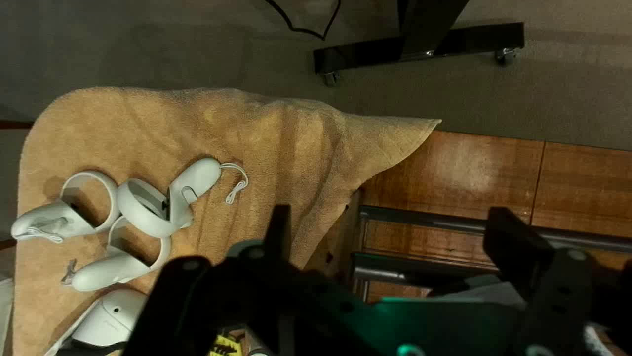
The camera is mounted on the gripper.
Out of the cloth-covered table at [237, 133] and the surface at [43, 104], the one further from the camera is the surface at [43, 104].
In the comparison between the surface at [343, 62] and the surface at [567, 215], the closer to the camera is the surface at [567, 215].
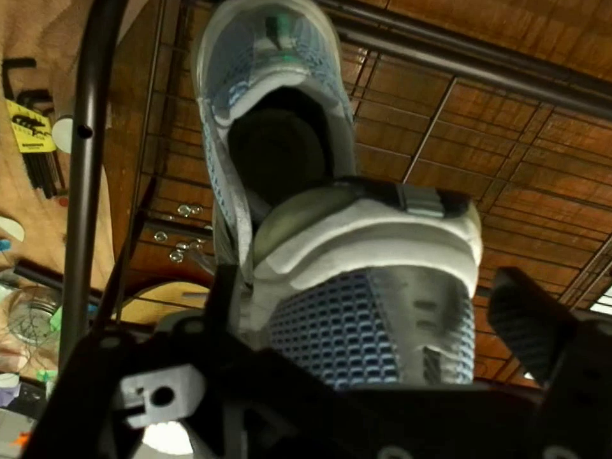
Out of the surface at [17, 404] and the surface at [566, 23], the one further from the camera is the surface at [17, 404].
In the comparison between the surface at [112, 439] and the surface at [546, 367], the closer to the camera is the surface at [112, 439].
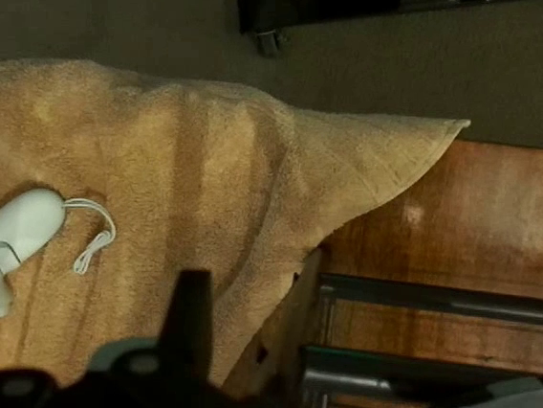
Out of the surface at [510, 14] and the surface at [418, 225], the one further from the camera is the surface at [510, 14].
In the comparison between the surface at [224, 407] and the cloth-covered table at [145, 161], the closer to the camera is the surface at [224, 407].
